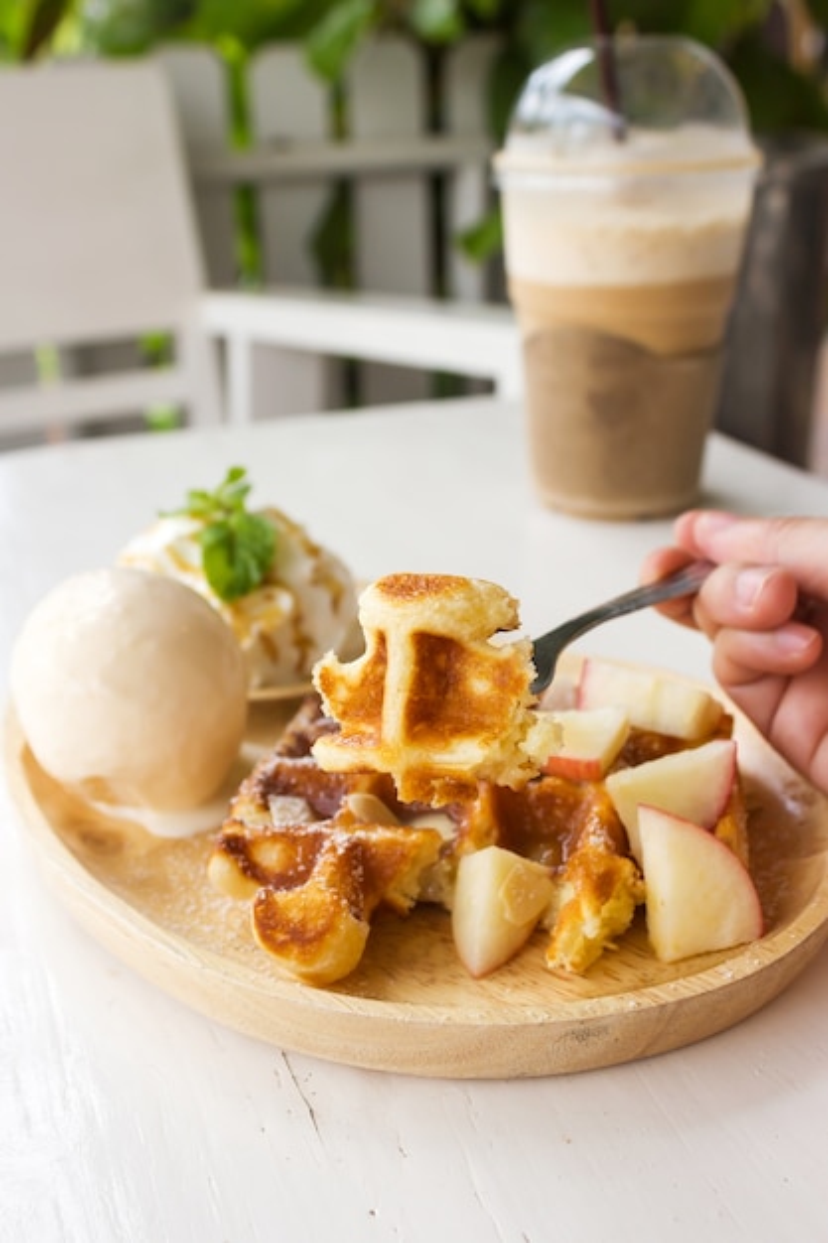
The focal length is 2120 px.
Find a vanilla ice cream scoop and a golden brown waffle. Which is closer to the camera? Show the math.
Vanilla ice cream scoop: pixel (130, 690), depth ≈ 52.5 cm
Golden brown waffle: pixel (410, 860), depth ≈ 47.4 cm
Depths: 47.4 < 52.5
Answer: golden brown waffle
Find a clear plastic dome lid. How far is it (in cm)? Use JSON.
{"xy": [632, 108], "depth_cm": 77.4}
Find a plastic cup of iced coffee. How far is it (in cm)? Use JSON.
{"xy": [626, 267], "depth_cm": 74.3}
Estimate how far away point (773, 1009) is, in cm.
46.4
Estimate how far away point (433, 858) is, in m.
0.480
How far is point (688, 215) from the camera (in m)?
0.741
